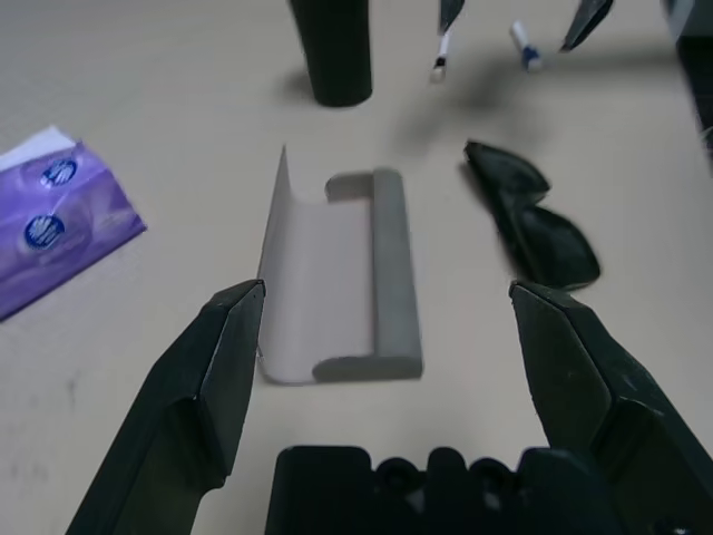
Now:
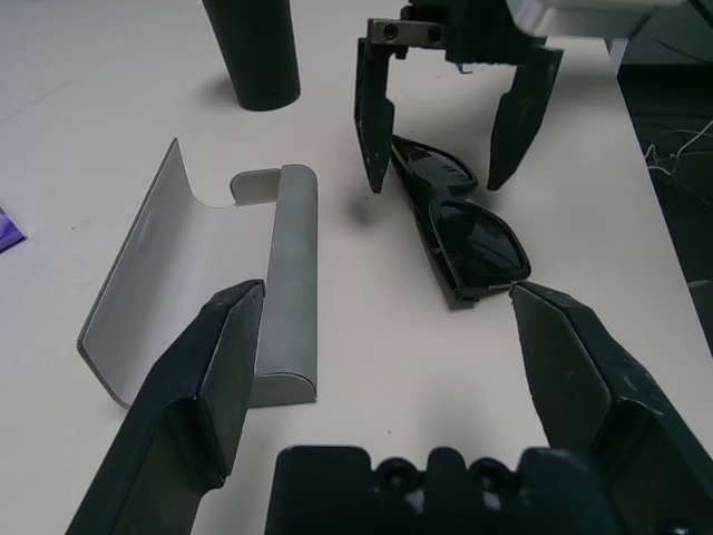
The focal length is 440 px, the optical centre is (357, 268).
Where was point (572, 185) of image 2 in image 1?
[640, 189]
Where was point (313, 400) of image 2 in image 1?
[419, 376]
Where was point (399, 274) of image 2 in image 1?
[483, 270]
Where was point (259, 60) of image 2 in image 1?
[340, 63]
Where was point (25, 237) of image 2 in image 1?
[145, 228]
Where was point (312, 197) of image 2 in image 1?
[403, 199]
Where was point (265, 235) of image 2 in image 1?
[359, 231]
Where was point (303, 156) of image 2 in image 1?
[385, 156]
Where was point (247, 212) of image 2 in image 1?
[340, 209]
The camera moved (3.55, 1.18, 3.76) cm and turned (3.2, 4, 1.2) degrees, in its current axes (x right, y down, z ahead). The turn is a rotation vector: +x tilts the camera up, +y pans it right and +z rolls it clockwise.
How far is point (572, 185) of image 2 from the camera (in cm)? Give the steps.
Match in image 1: (640, 189)
Lens distortion: small
Corrected for the turn = (640, 189) rotated by (-3.2, -4, -1.2) degrees = (595, 212)
Disparity in y = 212 − 185 = 27 px
Pixels from centre = 212 − 268 = -56 px
Depth = (focal length × move down − pixels from centre × move ahead) / disparity = (440 × 1.18 − (-56) × 3.76) / 27 = (519.2 − (-210.56)) / 27 = 729.76 / 27 = 27.0 cm
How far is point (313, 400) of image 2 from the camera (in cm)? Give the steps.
Match in image 1: (419, 376)
Lens distortion: small
Corrected for the turn = (419, 376) rotated by (-3.2, -4, -1.2) degrees = (391, 401)
Disparity in x = 391 − 313 = 78 px
Pixels from centre = 391 − 357 = 34 px
Depth = (focal length × move right − pixels from centre × move ahead) / disparity = (440 × 3.55 − 34 × 3.76) / 78 = (1562 − 127.84) / 78 = 1434.16 / 78 = 18.4 cm
